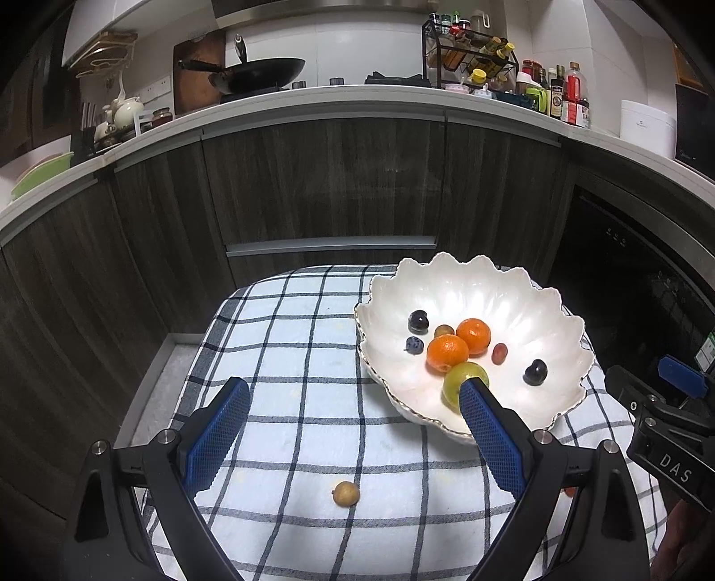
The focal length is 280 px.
Query: Give the 3D distance separating the red grape at (x=498, y=352) and pixel (x=226, y=427). In cm, please. Spell it out.
Result: Thirty-one centimetres
Query: Camera distance of the white counter at (x=339, y=96) in cm? Spell it out.
Result: Forty-six centimetres
Query: Tell me how far it is between the checked cloth at (x=291, y=402) and the white scalloped bowl at (x=527, y=286). In cm, please. Spell it out.
Result: Thirty-five centimetres
